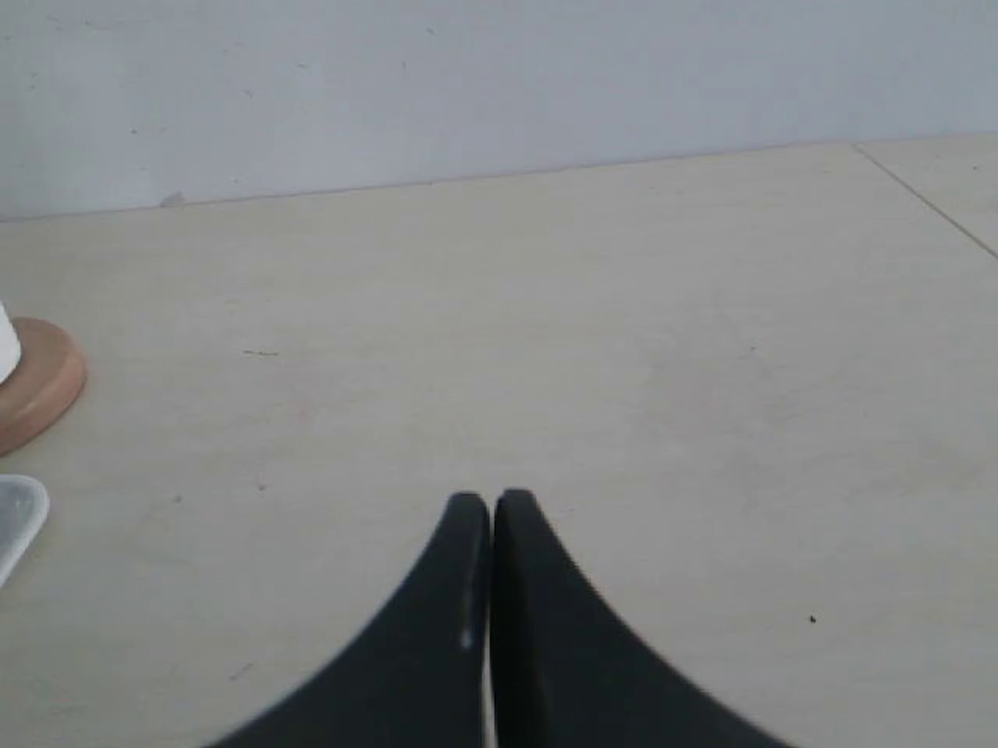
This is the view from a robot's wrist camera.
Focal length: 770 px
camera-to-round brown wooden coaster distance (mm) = 431
